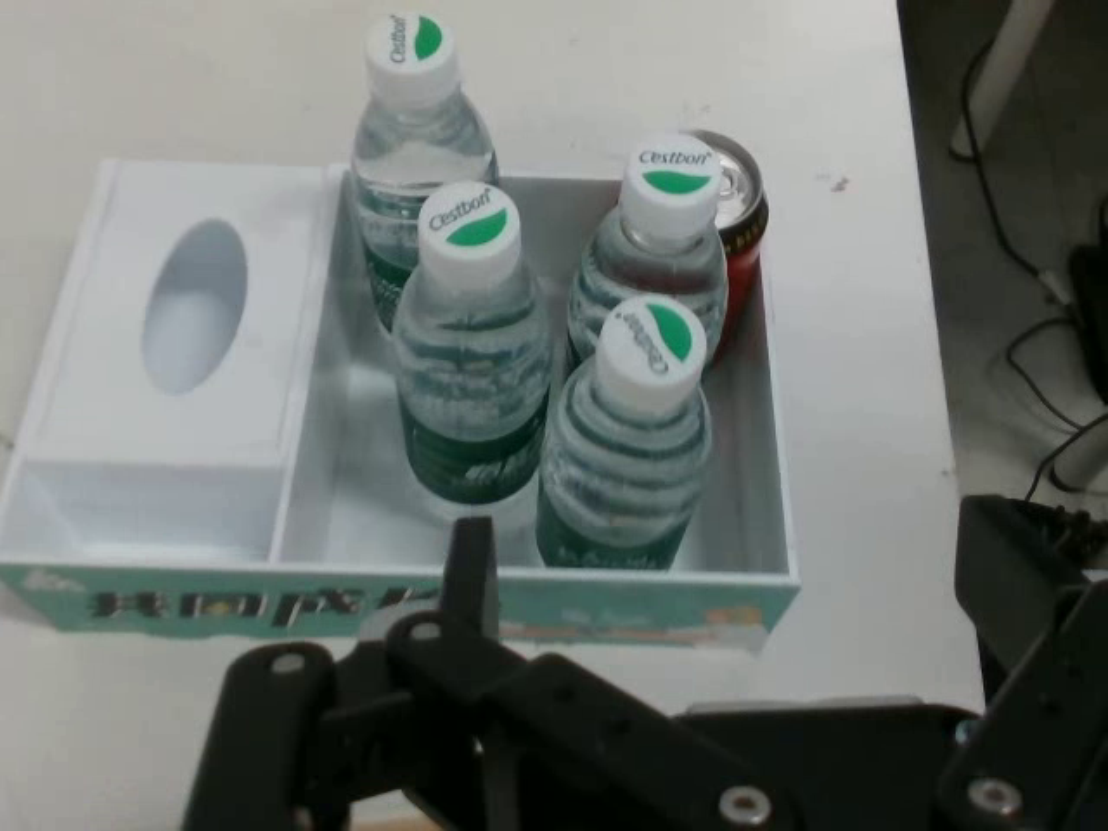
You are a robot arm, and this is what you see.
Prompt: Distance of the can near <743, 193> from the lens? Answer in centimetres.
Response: 42.9

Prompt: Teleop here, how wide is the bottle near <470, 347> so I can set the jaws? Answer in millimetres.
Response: 57

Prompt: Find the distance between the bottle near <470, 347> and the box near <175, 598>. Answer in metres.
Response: 0.158

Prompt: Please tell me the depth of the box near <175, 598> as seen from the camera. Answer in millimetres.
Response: 404

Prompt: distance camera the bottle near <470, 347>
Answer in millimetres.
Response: 351

